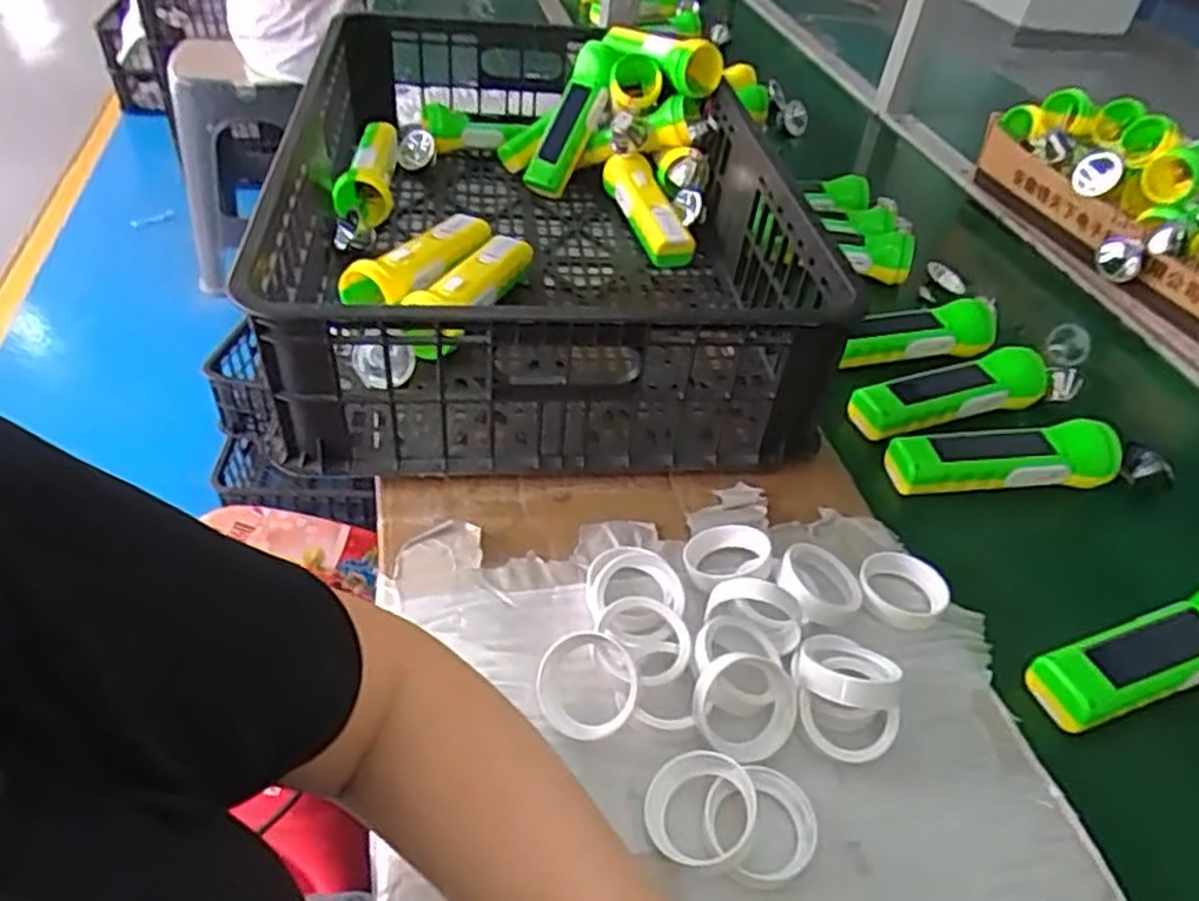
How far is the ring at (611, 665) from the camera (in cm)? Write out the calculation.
Endpoints: (586, 630), (586, 741)
True size ≈ 5.8 cm
Size in pixels = 741 − 630 = 111 px
Focal length ≈ 810 px
Depth = focal length × true size / size in pixels = 810 × 5.8 / 111 = 42.3 cm
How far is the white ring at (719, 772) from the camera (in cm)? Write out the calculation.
Endpoints: (700, 750), (700, 868)
True size ≈ 5.8 cm
Size in pixels = 868 − 750 = 118 px
Depth = focal length × true size / size in pixels = 810 × 5.8 / 118 = 39.8 cm
